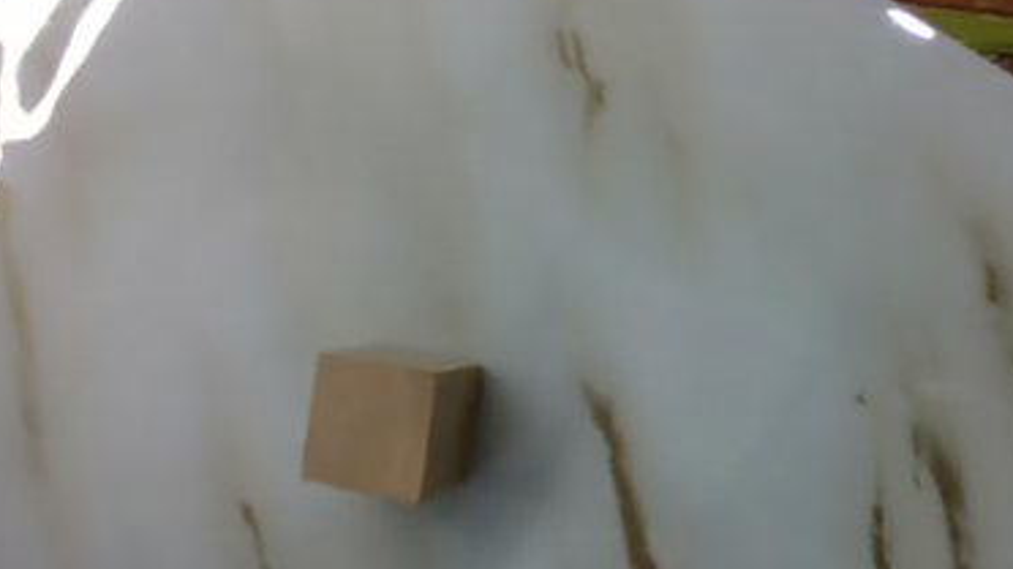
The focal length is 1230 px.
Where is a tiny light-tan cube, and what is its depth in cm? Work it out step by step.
Pixel: (396, 396)
Edge pixels: (312, 410), (473, 437)
Span in pixels = √((473 − 312)² + (437 − 410)²) = 163 px
Physical span ≈ 4.0 cm
Distance = focal length × physical span ÷ span in pixels = 1230 × 4.0 ÷ 163 = 30.2 cm
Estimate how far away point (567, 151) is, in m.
0.303
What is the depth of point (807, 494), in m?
0.289
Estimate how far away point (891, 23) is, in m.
0.287
